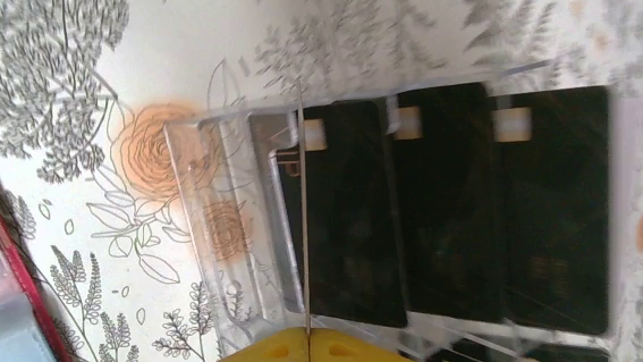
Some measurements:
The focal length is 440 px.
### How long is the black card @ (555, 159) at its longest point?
0.082 metres.

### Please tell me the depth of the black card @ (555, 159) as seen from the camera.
0.140 metres.

